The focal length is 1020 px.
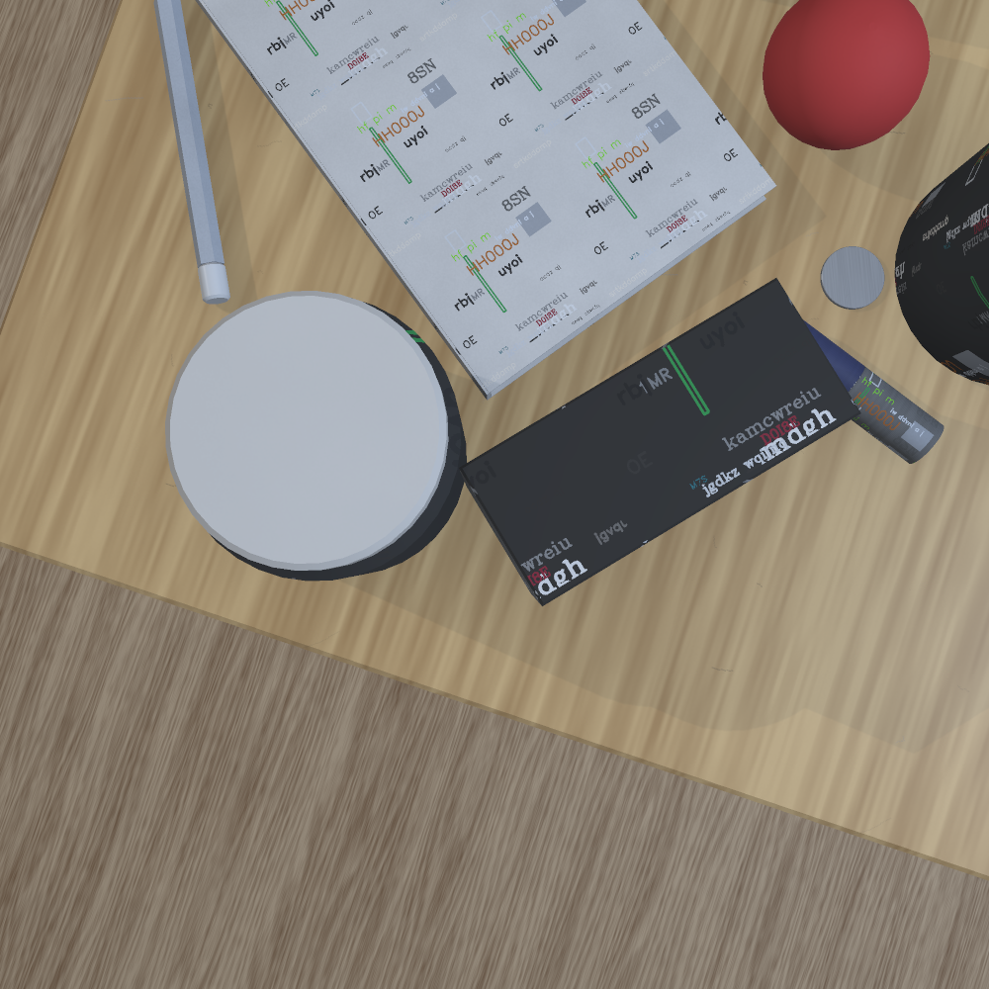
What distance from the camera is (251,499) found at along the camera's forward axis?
0.290 m

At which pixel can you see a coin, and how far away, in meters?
(852, 278), 0.391 meters

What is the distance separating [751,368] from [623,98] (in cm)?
14.1

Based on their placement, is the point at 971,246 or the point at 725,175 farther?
the point at 725,175

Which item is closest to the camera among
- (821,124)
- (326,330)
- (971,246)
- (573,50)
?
(326,330)

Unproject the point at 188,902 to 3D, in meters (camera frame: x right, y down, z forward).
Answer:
(-0.301, 0.401, 1.005)

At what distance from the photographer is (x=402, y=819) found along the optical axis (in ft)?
3.311

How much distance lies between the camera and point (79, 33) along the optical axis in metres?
1.052

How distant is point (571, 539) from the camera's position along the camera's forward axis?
0.969ft

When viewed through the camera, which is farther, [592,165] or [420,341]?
[592,165]

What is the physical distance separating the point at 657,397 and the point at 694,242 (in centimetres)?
10.6

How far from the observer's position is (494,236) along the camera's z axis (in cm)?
37.8

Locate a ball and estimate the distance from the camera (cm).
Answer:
(845, 69), 34.3 cm

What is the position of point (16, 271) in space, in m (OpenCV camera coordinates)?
(-0.485, -0.226, 1.038)

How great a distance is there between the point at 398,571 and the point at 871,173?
23.8 cm

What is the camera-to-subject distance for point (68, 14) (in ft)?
3.454

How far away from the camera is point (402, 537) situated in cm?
30.6

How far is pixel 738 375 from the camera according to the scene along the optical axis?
11.73 inches

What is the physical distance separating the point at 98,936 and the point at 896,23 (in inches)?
40.50
